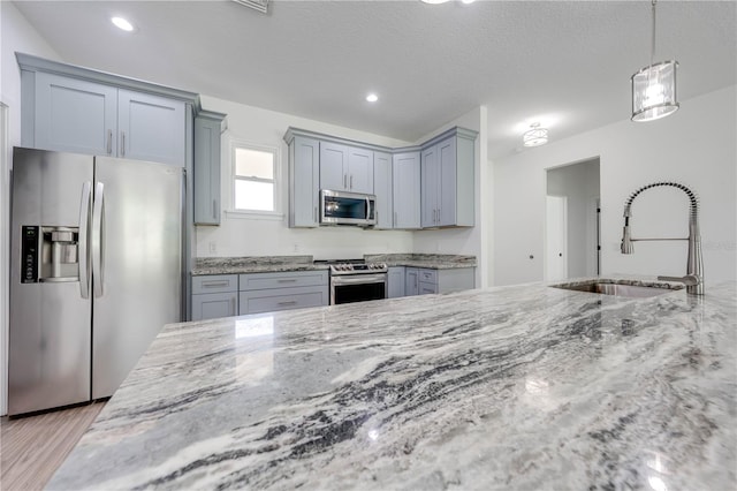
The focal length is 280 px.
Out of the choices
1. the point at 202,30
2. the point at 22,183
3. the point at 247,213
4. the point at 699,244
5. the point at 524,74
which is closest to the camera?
the point at 699,244

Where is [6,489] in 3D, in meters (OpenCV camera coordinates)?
(-1.68, 1.13, 1.32)

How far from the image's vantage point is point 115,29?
2.11 metres

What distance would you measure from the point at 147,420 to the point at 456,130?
11.3 ft

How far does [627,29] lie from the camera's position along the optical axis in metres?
2.10

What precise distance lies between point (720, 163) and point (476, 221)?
2.41m

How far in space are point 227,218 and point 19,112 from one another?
5.15ft

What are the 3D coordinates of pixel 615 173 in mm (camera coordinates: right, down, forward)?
(3235, -943, 3727)

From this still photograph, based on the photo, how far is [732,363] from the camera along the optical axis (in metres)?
0.56

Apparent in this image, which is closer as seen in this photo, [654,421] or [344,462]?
[344,462]

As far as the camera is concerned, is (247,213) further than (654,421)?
Yes

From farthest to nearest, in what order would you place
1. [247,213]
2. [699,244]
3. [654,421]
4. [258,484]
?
[247,213] → [699,244] → [654,421] → [258,484]

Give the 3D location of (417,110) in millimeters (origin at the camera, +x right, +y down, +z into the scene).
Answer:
(575, -1590, 3344)

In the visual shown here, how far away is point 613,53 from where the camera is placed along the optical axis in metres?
2.37

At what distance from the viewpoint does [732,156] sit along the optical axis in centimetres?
280

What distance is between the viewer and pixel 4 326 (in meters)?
1.77

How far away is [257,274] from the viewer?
259 centimetres

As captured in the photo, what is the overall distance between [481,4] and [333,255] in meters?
2.78

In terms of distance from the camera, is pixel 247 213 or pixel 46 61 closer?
pixel 46 61

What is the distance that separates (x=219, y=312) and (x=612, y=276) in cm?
302

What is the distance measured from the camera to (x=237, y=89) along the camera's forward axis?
9.50ft

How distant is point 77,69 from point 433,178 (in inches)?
130

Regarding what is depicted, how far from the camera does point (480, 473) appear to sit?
289mm
